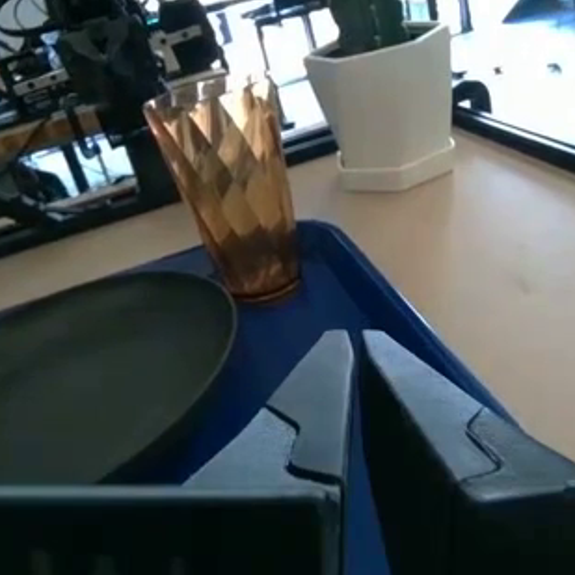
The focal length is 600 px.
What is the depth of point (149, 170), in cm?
74.0
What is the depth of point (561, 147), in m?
0.579
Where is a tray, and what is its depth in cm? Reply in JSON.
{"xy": [345, 300], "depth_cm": 44.8}
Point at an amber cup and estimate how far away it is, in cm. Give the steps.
Location: (213, 118)
Opposite edges: (208, 80), (238, 298)
Size in the image = √((238 - 208)² + (298 - 80)²) = 220 px
Actual size ≈ 16.5 cm
Depth = focal length · actual size / size in the image = 600 · 16.5 / 220 = 45.0 cm
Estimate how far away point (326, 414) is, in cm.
7.2
